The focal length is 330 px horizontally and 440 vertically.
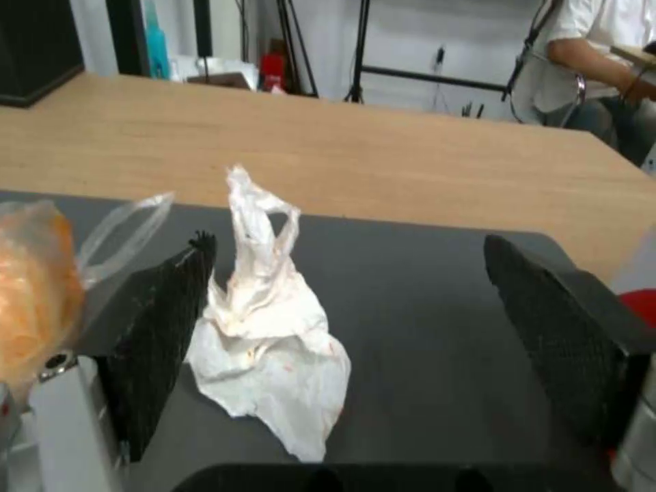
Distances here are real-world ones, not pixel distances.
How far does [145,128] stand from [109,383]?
0.360 m

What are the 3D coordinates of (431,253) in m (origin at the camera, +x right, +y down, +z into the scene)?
(0.088, 0.007, 0.286)

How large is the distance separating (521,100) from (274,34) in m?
1.570

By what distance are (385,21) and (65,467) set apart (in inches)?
109.22

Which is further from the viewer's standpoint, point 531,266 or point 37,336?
point 37,336

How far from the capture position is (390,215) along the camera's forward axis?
1.033 ft

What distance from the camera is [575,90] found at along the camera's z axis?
139.2cm

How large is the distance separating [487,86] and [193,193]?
9.374 feet

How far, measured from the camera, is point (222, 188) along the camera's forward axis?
0.308 metres

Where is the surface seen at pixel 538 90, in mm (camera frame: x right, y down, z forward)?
(974, -532, 1529)

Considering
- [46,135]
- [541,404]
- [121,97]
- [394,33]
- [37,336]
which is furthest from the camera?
[394,33]

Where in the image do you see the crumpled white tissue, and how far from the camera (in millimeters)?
(264, 328), 183 millimeters

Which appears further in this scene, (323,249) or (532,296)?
(323,249)

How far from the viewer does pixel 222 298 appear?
193 mm

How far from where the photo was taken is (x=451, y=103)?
107.59 inches

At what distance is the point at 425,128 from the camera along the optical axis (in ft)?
1.529

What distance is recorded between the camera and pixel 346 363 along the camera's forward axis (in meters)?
0.188

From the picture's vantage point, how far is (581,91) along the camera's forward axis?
1.382 meters
